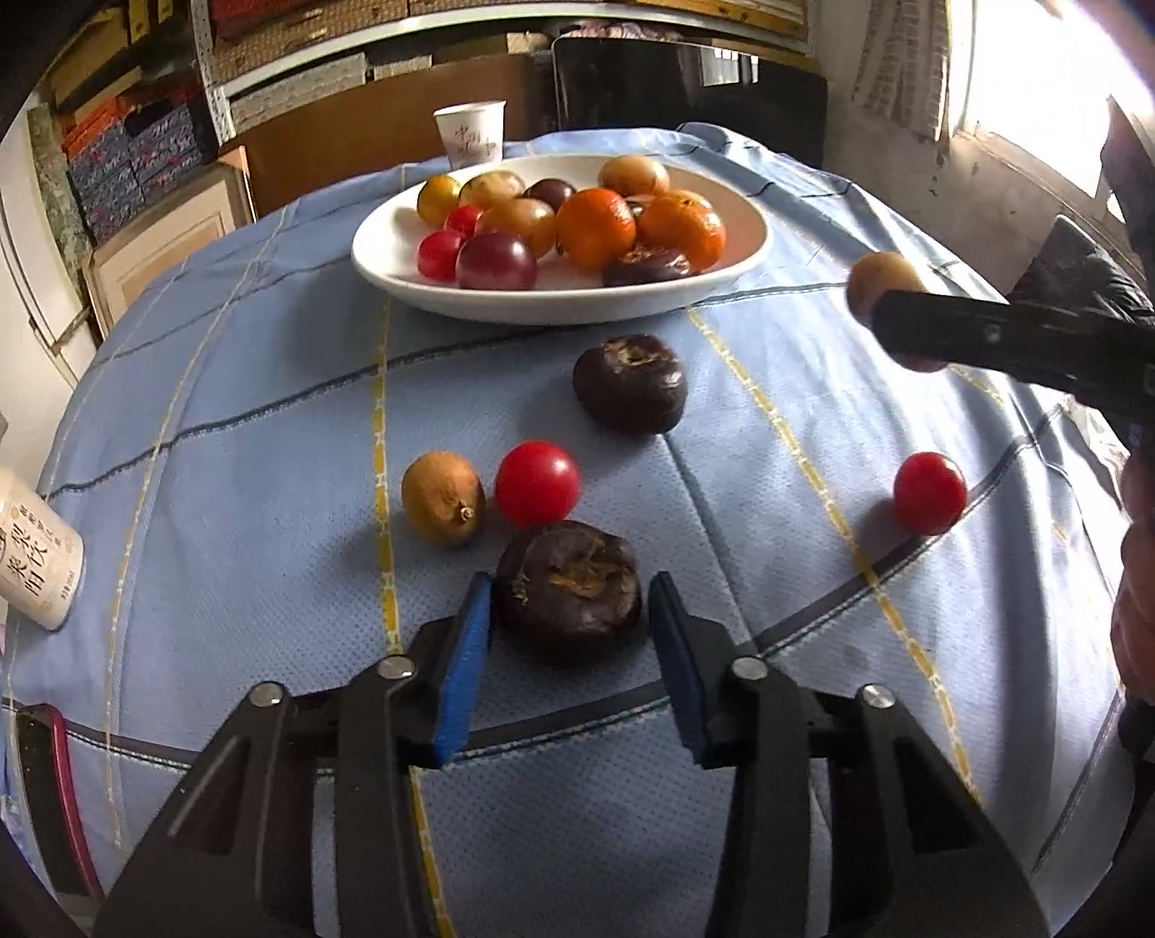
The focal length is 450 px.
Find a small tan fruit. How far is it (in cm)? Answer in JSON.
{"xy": [442, 496], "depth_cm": 12.6}
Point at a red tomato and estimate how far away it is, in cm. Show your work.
Position in the image: (539, 480)
Edge pixels: (493, 489), (580, 476)
Size in pixels = √((580 - 493)² + (489 - 476)²) = 88 px
Actual size ≈ 2.6 cm
Depth = focal length × actual size / size in pixels = 450 × 2.6 / 88 = 13.3 cm
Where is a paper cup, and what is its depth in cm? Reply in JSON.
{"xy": [471, 131], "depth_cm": 33.0}
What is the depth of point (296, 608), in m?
0.127
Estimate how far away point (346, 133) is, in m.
0.802
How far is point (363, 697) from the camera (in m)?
0.065
